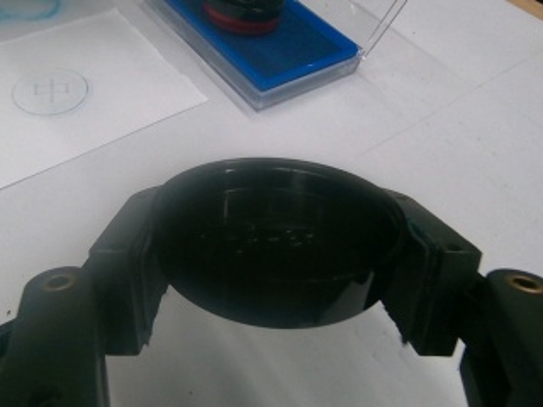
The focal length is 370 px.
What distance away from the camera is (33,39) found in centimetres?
21.1

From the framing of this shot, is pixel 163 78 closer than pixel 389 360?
No

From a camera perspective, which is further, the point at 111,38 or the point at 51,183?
the point at 111,38

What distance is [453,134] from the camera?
9.36 inches

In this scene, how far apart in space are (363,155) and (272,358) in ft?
0.40

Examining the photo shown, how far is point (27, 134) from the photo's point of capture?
171mm

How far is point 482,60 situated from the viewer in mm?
299

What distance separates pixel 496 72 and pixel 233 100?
0.686ft

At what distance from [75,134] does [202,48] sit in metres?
0.10

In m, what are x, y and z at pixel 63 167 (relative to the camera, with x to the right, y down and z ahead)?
(-0.098, -0.017, 0.165)

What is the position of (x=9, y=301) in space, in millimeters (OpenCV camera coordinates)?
(-97, 36, 128)

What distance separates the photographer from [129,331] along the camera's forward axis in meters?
0.07

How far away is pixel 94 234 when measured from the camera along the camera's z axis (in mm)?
150

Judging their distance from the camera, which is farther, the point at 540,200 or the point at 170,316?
the point at 540,200

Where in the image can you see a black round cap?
(277, 229)

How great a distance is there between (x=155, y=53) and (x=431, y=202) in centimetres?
18.4

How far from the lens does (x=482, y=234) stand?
195 mm

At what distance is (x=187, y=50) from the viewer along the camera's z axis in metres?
0.23
